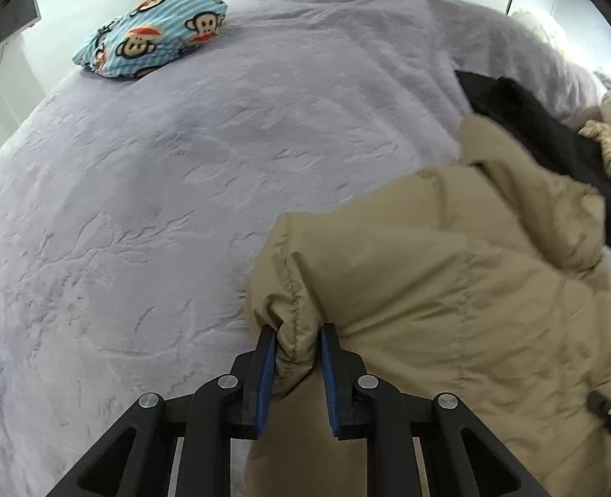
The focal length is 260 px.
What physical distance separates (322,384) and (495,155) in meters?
0.20

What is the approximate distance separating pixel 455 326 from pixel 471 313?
0.01 meters

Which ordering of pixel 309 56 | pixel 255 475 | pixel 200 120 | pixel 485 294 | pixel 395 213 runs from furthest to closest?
pixel 309 56 > pixel 200 120 > pixel 395 213 > pixel 485 294 > pixel 255 475

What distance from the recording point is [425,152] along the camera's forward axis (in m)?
0.22

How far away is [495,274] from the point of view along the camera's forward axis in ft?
0.38

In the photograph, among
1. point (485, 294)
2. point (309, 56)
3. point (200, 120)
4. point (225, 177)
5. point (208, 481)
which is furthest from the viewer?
point (309, 56)

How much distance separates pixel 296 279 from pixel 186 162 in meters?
0.14

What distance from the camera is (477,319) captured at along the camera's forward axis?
0.367 feet

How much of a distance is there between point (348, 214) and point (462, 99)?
1.094ft

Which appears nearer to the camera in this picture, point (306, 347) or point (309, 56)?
point (306, 347)

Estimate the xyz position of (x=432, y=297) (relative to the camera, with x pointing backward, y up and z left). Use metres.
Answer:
(-0.116, -0.023, -0.063)

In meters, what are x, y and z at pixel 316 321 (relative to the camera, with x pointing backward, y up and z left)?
(-0.106, -0.031, -0.005)

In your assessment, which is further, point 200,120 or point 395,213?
point 200,120

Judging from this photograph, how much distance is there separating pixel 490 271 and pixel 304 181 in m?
0.14

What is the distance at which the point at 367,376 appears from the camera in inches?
2.84

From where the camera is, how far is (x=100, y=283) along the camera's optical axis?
0.424 feet

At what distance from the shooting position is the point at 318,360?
0.338ft

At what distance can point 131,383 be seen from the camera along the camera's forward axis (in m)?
0.10

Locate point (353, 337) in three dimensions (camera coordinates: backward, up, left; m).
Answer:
(-0.116, -0.041, -0.023)

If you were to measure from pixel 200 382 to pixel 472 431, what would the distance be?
0.12 m

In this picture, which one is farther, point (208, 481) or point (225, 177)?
point (225, 177)

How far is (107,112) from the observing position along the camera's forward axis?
0.739ft

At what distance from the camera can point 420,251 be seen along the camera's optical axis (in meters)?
0.12
